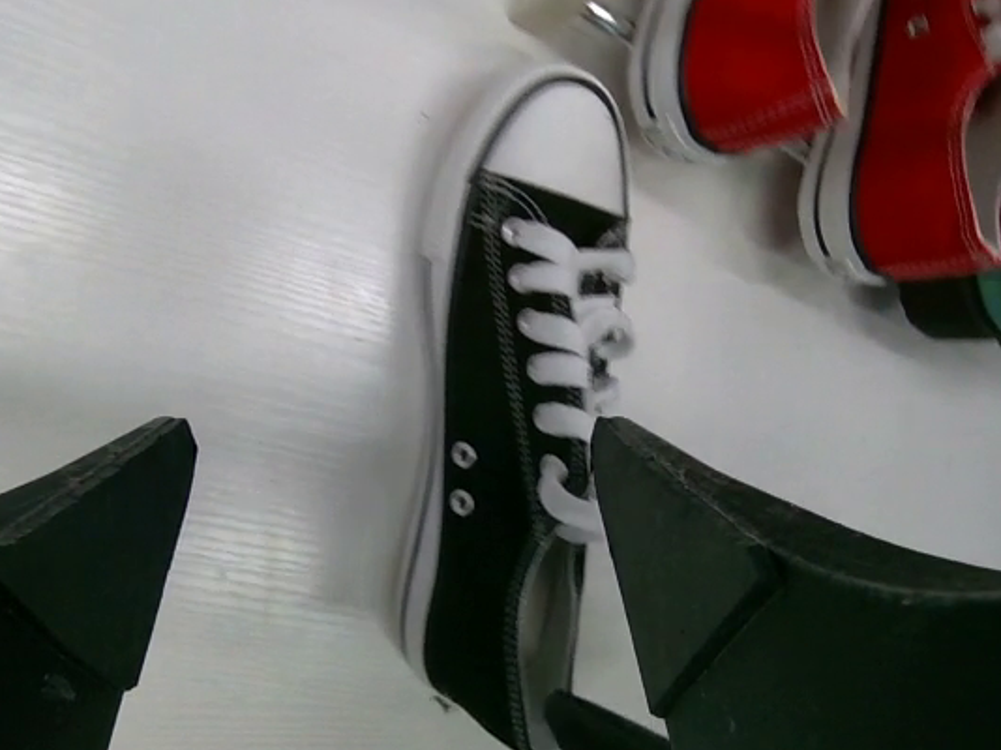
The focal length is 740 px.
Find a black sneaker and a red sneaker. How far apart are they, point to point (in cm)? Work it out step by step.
Black sneaker: at (523, 240), depth: about 25.9 cm
Red sneaker: at (748, 19), depth: about 26.3 cm
Gap in the image plane: about 11.6 cm
Depth gap = 26.3 - 25.9 = 0.4 cm
Straight-line distance = sqrt(gap in the image plane^2 + depth gap^2) = sqrt(11.6^2 + 0.4^2) = 11.6 cm
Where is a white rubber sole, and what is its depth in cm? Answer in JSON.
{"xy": [512, 89], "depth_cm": 27.1}
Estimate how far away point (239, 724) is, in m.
0.28
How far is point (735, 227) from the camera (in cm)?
37.1
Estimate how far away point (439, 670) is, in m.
0.27
